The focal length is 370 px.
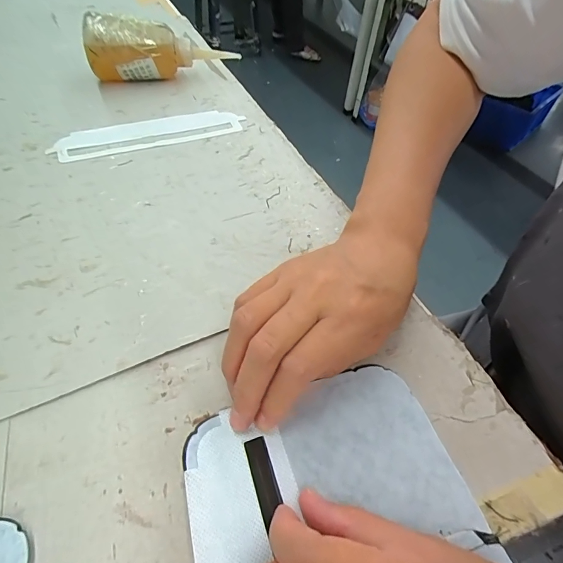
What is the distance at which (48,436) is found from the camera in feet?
0.629

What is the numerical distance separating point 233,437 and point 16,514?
4.10 inches

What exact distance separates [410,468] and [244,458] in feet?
0.278

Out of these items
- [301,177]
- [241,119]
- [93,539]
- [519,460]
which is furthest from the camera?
[241,119]

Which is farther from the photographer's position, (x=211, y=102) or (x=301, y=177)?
(x=211, y=102)

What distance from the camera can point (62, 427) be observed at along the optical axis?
0.194 meters

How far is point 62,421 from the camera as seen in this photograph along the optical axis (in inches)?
7.73

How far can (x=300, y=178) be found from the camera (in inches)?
13.25

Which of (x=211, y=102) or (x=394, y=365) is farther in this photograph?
(x=211, y=102)

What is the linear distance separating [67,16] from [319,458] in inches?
27.00

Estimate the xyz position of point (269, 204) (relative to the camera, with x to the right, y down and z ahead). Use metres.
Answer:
(-0.010, -0.065, 0.312)

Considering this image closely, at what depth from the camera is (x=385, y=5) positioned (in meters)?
1.428

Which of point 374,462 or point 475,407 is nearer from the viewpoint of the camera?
point 374,462

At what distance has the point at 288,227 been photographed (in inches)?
11.68

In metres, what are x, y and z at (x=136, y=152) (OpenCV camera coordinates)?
(-0.140, -0.124, 0.354)

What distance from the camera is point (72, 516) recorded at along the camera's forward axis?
0.563 feet

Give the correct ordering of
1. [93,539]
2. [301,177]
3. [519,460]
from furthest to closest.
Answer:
1. [301,177]
2. [519,460]
3. [93,539]

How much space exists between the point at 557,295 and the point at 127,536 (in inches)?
9.54

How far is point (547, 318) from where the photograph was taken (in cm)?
19.9

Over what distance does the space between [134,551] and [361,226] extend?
0.694 feet

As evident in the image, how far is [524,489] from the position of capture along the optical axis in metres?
0.185

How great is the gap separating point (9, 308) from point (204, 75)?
36.1cm

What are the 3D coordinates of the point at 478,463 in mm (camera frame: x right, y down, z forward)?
(103, 95, 192)
